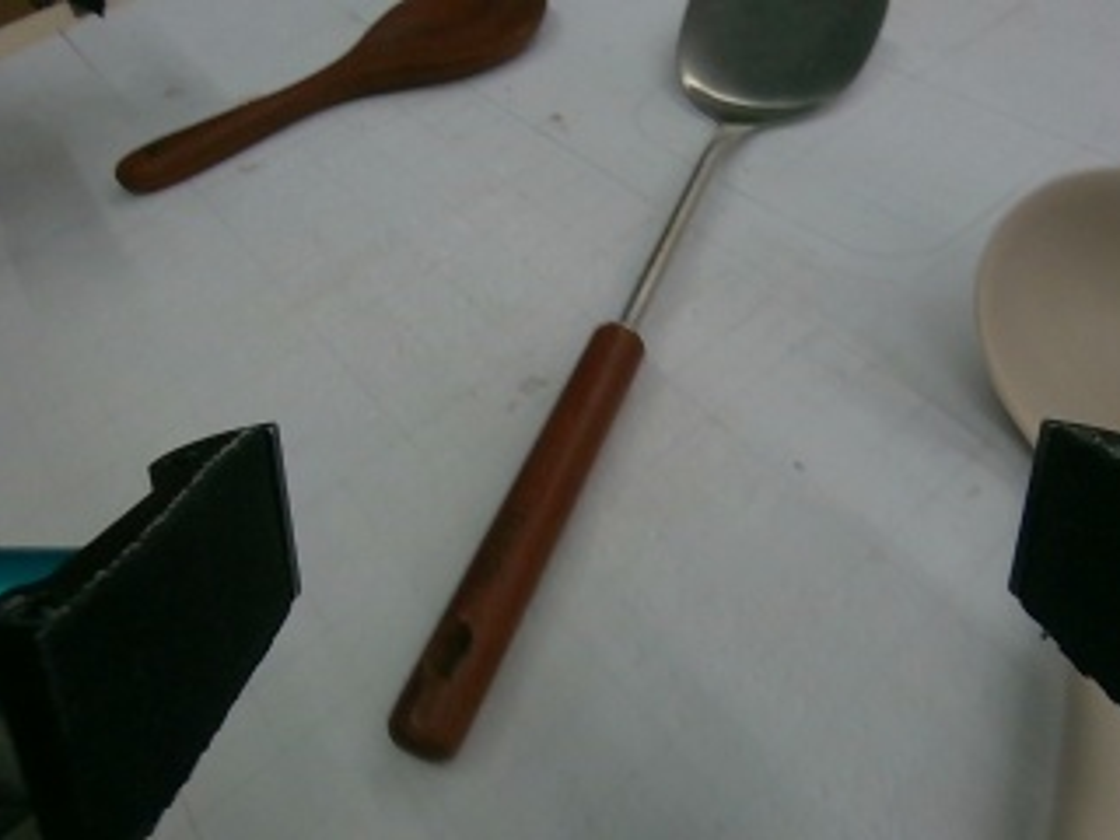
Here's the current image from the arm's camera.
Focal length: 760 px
What is the longest measurement of the brown wooden handle at (470, 638)? Roughly is fine. -> 12 centimeters.
how far the brown wooden handle at (470, 638) from the metal spoon at (775, 54)
Roughly is fine. -> 26 centimeters.
